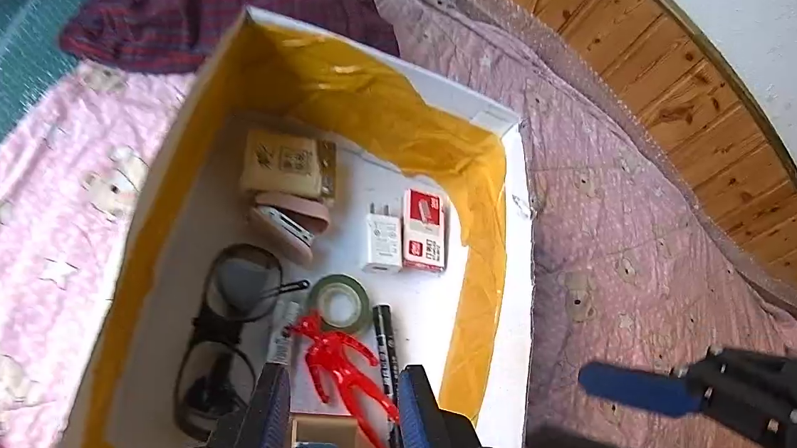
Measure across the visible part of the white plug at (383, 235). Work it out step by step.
Real span: about 4.8 cm
Opposite edges: (382, 271), (385, 214)
Span in the image = sqrt((385 - 382)^2 + (271 - 214)^2) = 57 px
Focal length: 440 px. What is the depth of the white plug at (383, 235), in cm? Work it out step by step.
Distance from the camera = focal length * real span / span in the image = 440 * 4.8 / 57 = 37.1 cm
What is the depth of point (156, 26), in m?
0.348
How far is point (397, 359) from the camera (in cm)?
34.0
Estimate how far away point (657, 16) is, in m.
0.408
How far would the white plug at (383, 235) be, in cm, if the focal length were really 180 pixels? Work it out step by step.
Distance from the camera = focal length * real span / span in the image = 180 * 4.8 / 57 = 15.2 cm
